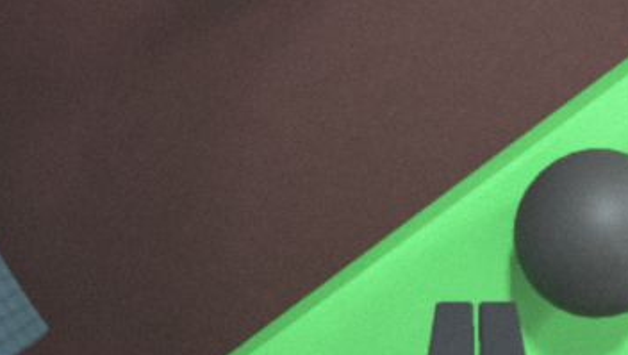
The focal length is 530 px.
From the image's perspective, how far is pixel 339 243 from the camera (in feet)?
3.375

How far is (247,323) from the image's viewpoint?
1.114m

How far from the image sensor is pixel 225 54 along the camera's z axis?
102.4 cm

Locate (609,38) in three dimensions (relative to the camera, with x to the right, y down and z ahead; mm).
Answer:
(522, -258, 833)

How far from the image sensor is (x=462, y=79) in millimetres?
917

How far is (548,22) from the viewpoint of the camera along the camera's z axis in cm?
85.9

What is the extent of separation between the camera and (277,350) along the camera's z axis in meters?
0.168

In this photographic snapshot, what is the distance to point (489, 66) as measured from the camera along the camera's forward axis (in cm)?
90.1

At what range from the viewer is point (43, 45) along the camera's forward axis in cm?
114.0
